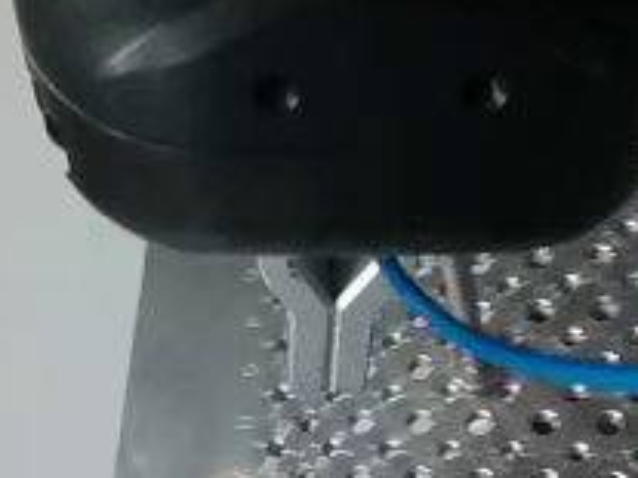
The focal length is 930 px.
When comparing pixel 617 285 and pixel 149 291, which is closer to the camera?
pixel 617 285

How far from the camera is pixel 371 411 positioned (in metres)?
0.33

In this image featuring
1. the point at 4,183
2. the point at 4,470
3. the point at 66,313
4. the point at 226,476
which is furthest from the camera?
the point at 4,183

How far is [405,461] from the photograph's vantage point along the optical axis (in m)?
0.32

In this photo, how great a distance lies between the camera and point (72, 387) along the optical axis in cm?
36.8

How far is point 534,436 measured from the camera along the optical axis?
31.0 centimetres

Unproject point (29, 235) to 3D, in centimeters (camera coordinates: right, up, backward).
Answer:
(-12.7, 0.2, -40.4)

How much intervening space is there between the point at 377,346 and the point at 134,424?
95 mm

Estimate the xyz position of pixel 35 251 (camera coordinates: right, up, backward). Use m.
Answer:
(-0.123, -0.005, -0.400)

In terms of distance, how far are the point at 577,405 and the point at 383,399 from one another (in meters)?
0.06

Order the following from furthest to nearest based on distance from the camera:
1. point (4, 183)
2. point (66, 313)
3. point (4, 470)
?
point (4, 183) > point (66, 313) > point (4, 470)

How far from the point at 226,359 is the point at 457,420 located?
88 millimetres

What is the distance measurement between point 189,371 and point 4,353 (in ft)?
0.29

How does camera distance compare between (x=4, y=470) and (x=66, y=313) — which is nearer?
(x=4, y=470)

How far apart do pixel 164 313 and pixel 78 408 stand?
52 millimetres

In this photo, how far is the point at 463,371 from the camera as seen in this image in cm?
32.4

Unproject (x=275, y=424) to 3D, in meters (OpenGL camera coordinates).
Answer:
(-0.015, -0.066, -0.332)

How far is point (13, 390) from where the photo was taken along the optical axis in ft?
1.22

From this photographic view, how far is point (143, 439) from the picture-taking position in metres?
0.34

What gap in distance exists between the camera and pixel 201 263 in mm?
368

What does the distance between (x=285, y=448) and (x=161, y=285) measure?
3.35 inches

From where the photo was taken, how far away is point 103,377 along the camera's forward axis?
366 mm
